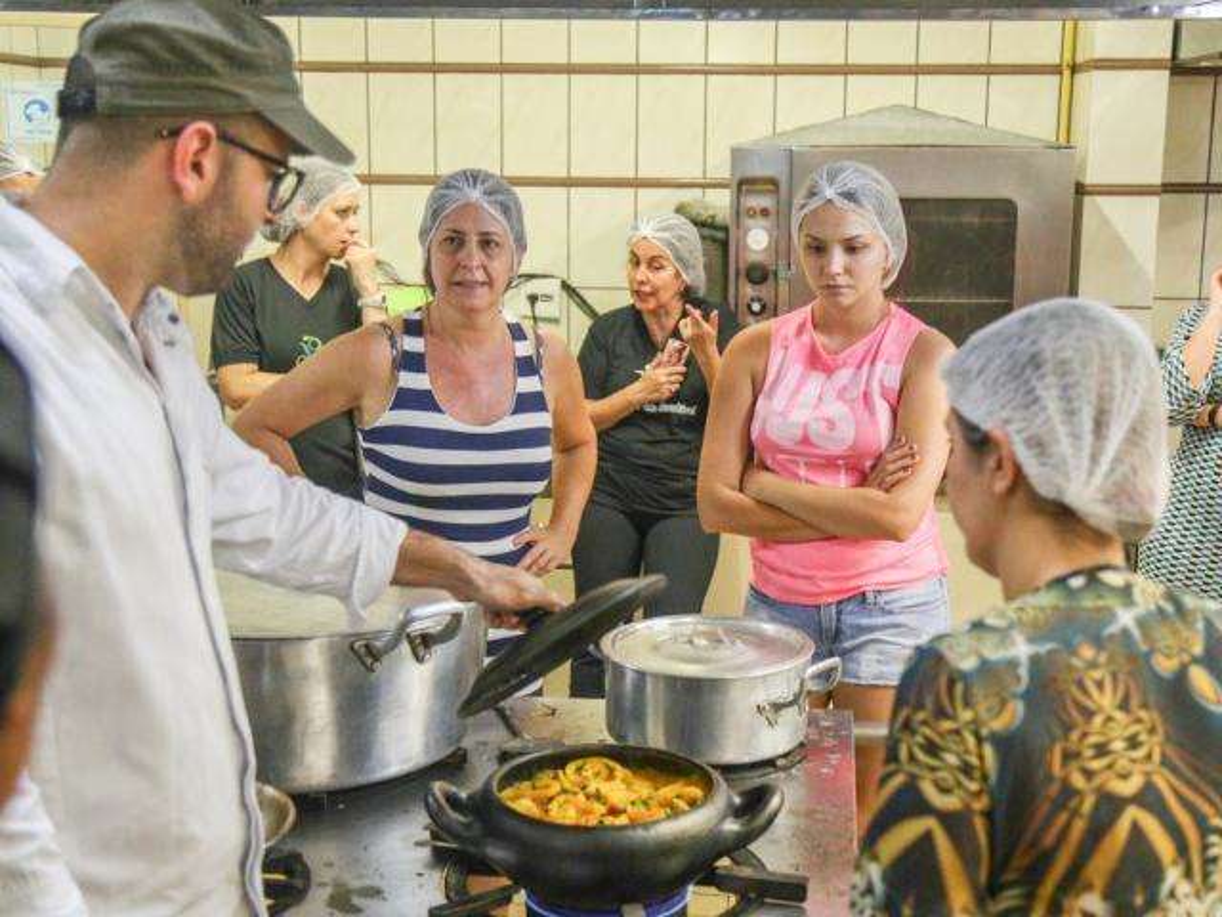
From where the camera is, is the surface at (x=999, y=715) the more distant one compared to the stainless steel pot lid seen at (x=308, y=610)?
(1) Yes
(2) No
2
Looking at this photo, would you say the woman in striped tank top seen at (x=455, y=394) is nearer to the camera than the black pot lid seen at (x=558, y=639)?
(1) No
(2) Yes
1
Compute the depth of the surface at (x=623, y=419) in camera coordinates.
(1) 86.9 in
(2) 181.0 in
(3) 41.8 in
2
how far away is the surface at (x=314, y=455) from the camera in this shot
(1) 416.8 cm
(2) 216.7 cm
1
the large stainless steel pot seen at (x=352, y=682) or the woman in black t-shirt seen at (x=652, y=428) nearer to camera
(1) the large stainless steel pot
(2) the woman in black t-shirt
1
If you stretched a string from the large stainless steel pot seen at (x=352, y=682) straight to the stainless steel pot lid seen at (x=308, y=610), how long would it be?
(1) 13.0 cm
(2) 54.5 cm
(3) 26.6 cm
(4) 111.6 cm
1
